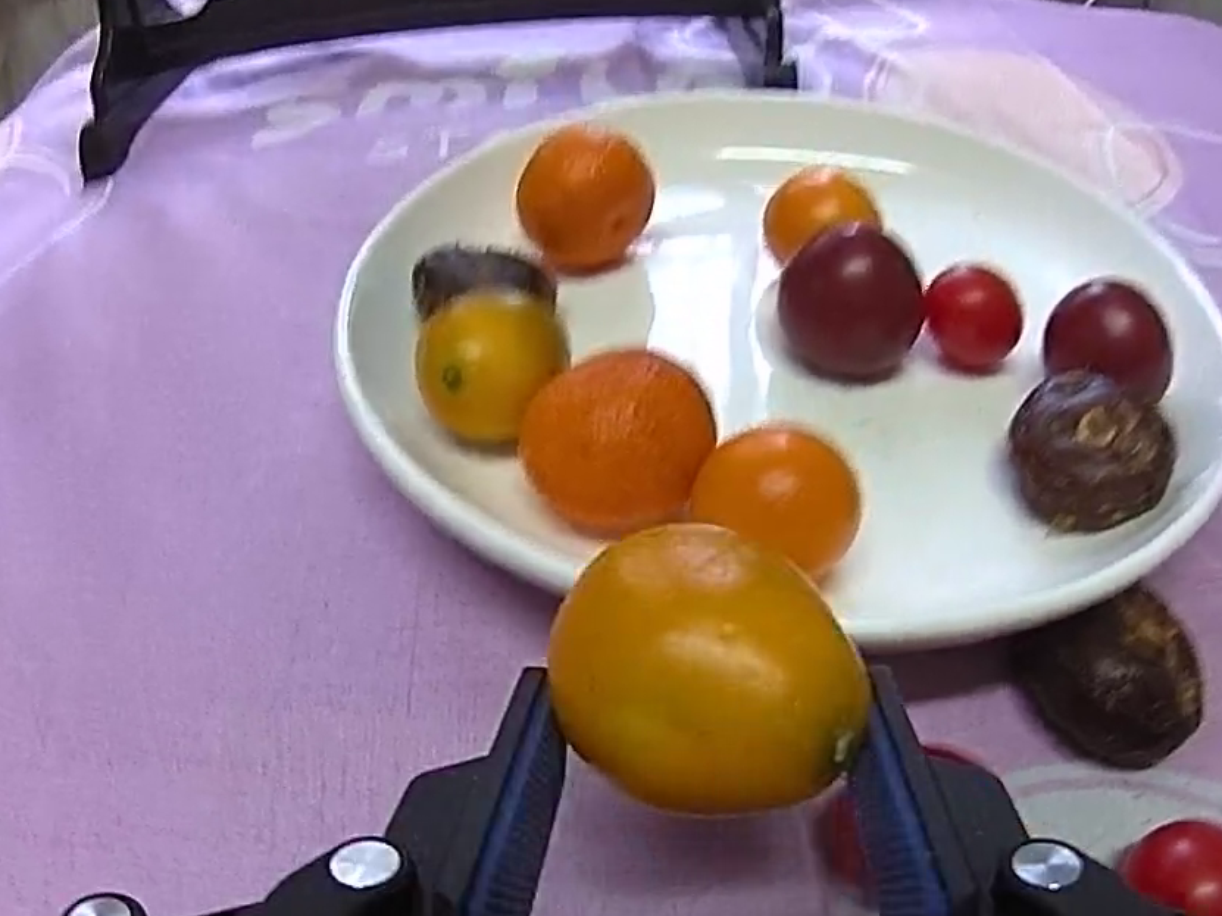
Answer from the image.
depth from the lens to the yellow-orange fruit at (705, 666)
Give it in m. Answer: 0.100 metres or so.
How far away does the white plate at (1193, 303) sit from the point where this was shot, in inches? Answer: Approximately 9.7 inches.
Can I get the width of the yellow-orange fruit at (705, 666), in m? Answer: Close to 0.040 metres.
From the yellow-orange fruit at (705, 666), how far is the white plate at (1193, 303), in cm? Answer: Somewhere around 22.2 centimetres.
